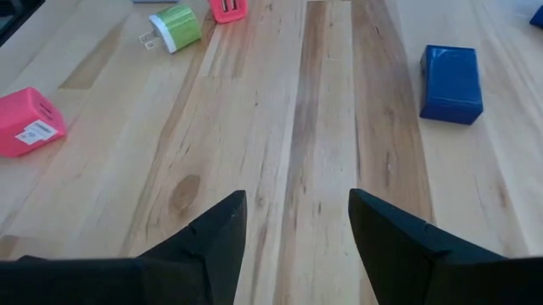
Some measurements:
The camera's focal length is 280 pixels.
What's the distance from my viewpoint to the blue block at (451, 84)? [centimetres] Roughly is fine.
19 centimetres
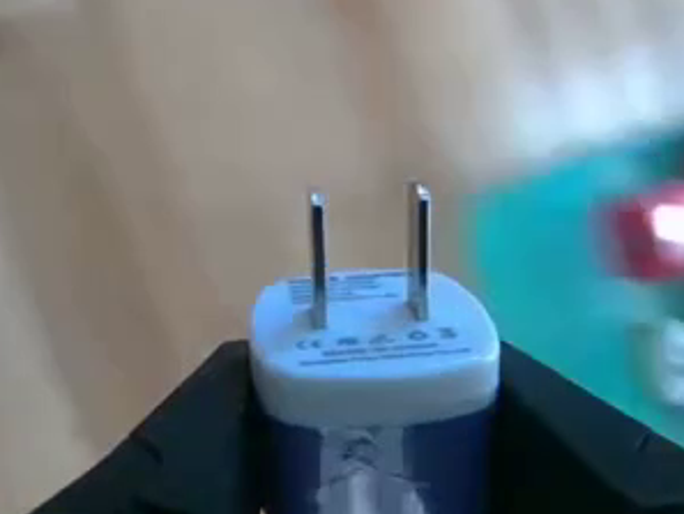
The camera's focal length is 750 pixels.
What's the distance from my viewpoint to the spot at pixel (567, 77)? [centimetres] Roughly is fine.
33 centimetres
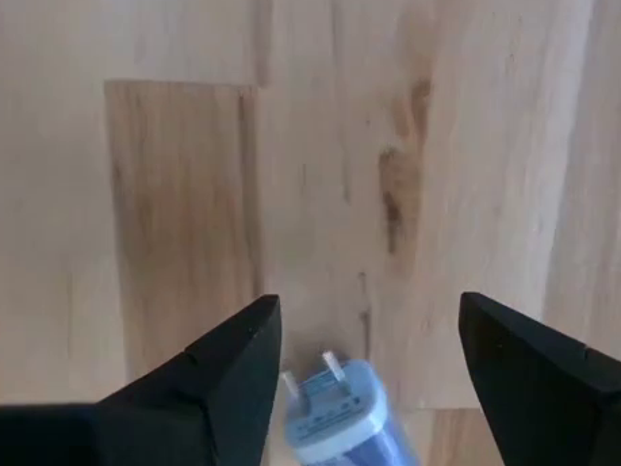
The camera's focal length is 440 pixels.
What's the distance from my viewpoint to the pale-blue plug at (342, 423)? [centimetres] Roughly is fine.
11 centimetres
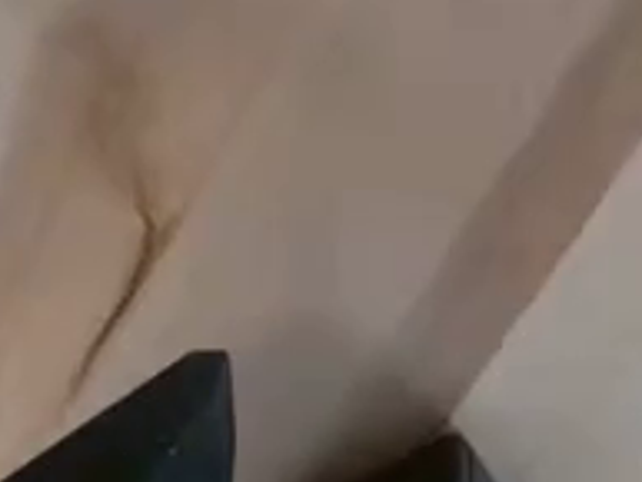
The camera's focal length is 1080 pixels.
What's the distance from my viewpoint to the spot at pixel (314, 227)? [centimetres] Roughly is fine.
14 centimetres
